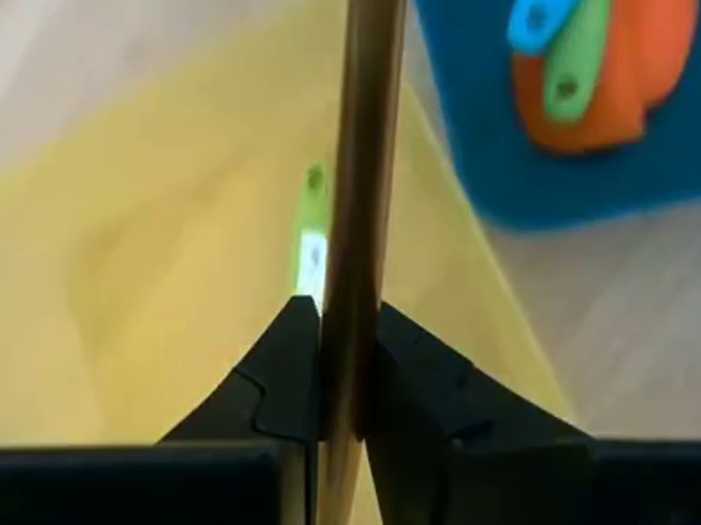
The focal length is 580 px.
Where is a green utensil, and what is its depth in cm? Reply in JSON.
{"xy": [574, 63], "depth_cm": 18.3}
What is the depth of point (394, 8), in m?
0.071
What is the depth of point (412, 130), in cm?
22.4
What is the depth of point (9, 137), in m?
0.288
